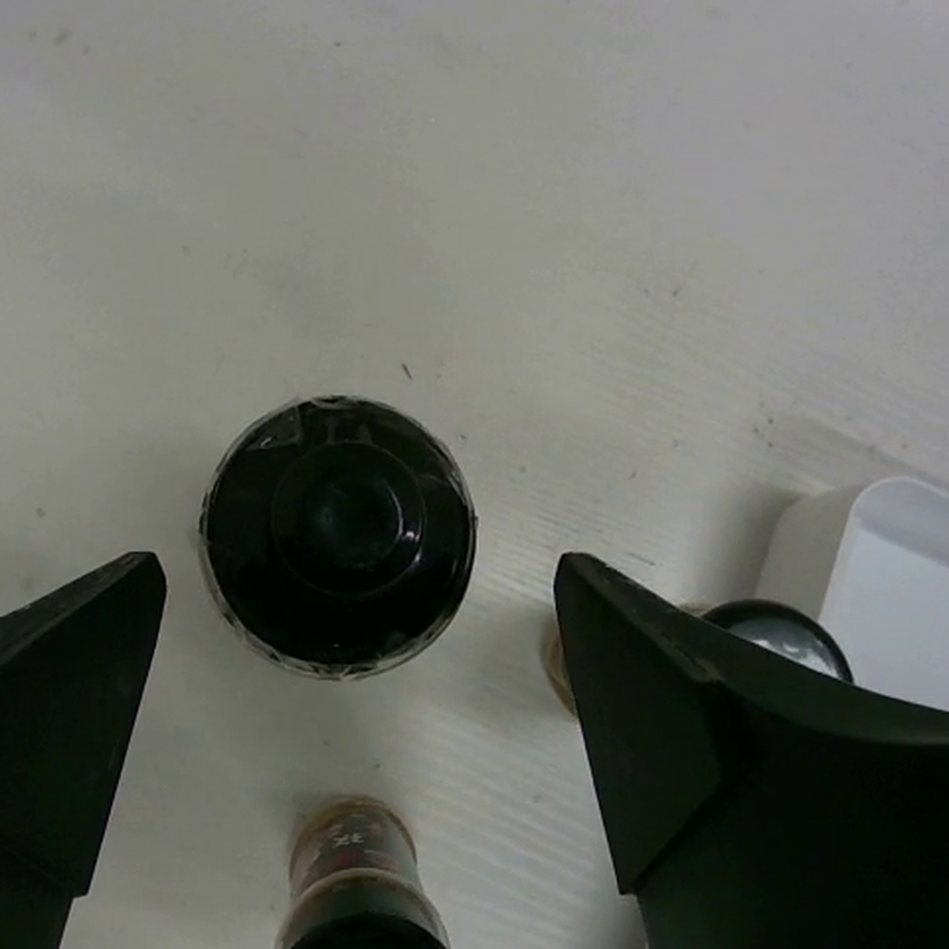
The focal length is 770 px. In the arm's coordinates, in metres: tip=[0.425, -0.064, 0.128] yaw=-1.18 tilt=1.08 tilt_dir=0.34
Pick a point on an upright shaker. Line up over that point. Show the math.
Upright shaker: at (339, 530)
Spot straight below the gripper: (356, 571)
Error right in the image ≈ -0.004 m
Error up in the image ≈ 0.007 m
Image right, in the arm's axes = (cos(yaw), sin(yaw)) = (cos(-1.18), sin(-1.18)) = (0.381, -0.925)
Image up, in the arm's axes = (-sin(yaw), cos(yaw)) = (0.925, 0.381)
Move = error right × image right + error up × image up = -0.004 × (0.381, -0.925) + 0.007 × (0.925, 0.381) = (0.005, 0.006) m
Goal = tip + move = (0.425, -0.064) + (0.005, 0.006) = (0.430, -0.058) m
Distance to move = √(0.005² + 0.006²) = 0.008 m
Lined up before the move (within 0.02 m)? 0.008 < 0.02, so yes
